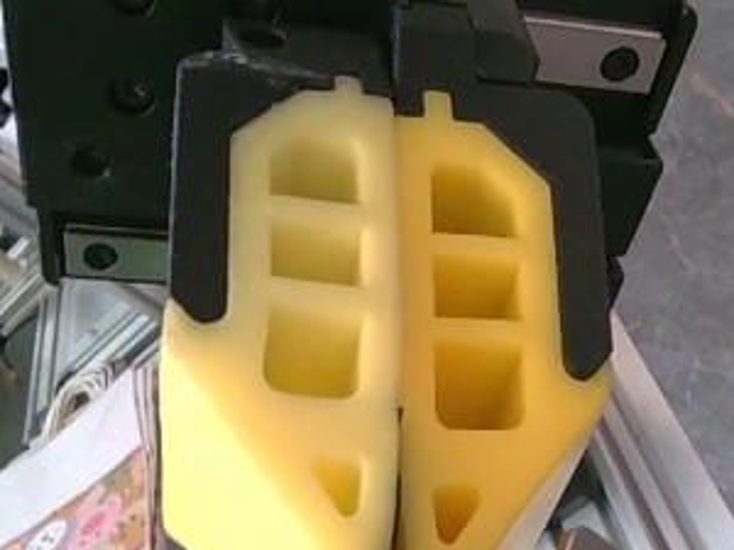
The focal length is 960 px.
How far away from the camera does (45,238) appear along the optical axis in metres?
0.163

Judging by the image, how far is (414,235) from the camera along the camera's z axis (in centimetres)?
10.9

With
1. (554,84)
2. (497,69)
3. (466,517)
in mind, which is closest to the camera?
(466,517)

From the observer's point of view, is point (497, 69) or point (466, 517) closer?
point (466, 517)

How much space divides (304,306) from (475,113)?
0.036 m

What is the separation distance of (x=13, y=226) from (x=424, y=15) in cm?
72.4

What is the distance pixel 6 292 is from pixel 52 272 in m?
1.196

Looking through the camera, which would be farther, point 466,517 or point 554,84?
point 554,84

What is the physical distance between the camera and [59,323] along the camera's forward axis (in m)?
1.147

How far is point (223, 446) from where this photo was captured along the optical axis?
0.094 m

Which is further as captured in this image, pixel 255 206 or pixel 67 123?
pixel 67 123

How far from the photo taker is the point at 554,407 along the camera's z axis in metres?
0.103

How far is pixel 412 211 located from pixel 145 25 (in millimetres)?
47

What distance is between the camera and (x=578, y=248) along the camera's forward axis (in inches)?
4.45

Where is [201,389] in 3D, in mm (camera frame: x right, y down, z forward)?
(-16, 12, 94)

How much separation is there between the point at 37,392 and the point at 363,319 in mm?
1068

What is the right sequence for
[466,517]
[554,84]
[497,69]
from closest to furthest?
[466,517]
[497,69]
[554,84]

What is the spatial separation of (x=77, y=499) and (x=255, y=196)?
78.6 centimetres

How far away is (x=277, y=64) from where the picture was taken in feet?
0.385

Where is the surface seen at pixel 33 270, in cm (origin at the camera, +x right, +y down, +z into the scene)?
(-43.6, -0.5, 124.8)

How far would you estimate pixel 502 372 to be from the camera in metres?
0.106

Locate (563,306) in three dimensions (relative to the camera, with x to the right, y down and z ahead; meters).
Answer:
(0.022, 0.004, 0.109)

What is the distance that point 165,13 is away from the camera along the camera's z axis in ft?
0.422
